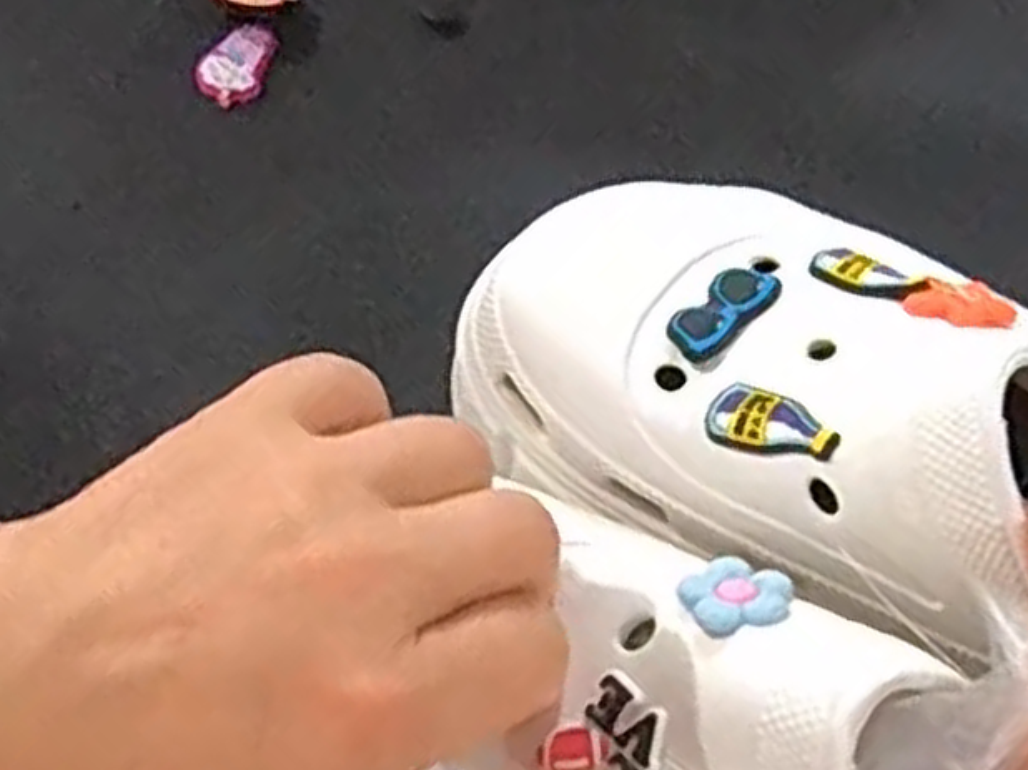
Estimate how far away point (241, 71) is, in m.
0.415
